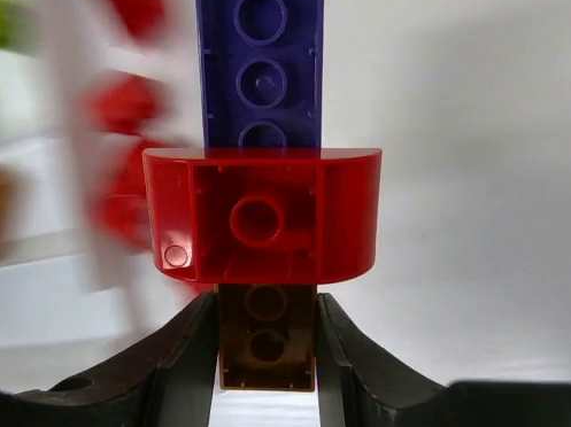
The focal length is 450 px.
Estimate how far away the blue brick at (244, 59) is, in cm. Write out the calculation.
Real span ≈ 3.0 cm
Opposite edges: (201, 59), (321, 59)
Span in pixels = 321 - 201 = 120 px
Distance from the camera = focal length · real span / span in pixels = 450 · 3.0 / 120 = 11.2 cm
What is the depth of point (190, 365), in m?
0.10
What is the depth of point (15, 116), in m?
0.30
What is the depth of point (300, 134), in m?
0.12
